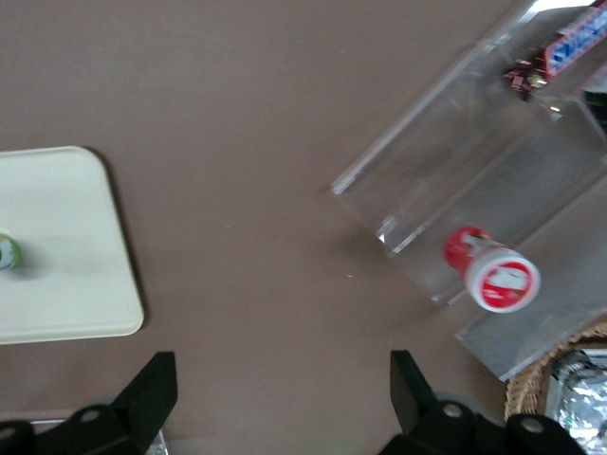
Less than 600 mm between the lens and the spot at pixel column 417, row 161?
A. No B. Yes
B. Yes
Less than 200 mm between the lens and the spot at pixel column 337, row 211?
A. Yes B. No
B. No
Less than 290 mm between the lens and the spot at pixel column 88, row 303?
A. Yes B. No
B. No
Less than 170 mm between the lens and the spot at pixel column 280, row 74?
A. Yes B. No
B. No
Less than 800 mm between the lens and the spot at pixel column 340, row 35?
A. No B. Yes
B. Yes
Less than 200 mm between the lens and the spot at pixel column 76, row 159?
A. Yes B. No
B. No
